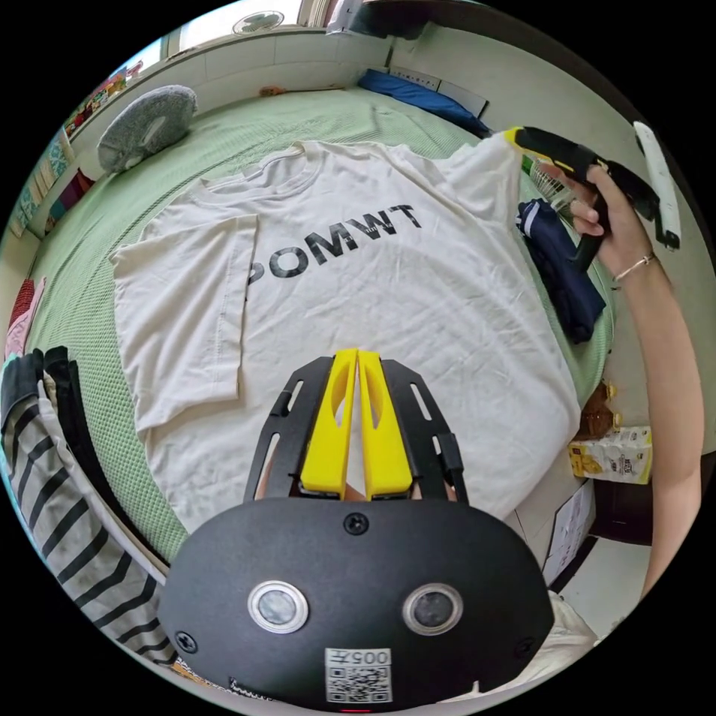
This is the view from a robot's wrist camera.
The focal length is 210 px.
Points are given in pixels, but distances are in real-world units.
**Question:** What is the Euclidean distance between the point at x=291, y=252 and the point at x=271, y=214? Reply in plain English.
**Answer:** It's about 8.3 centimeters.

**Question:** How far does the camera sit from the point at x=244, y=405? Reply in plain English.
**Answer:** It's about 19.3 centimeters away.

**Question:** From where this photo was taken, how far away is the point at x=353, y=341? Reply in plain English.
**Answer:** About 21.8 centimeters.

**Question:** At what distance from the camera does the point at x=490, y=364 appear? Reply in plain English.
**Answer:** That's 22.8 centimeters.

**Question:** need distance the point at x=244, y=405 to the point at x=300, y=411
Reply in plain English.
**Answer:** Looks like 14.5 centimeters.

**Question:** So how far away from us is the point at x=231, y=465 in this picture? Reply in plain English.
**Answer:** Looks like 17.8 centimeters.

